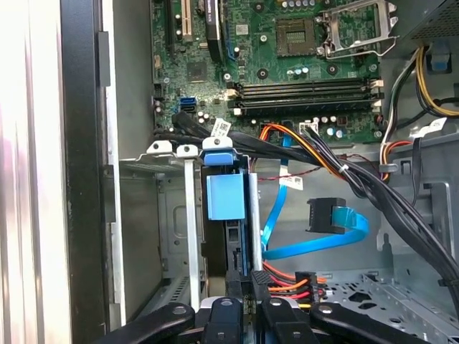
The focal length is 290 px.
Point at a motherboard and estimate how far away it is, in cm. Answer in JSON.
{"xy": [244, 62], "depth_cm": 30.7}
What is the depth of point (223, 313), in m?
0.10
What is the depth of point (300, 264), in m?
0.32
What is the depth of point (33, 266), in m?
0.33
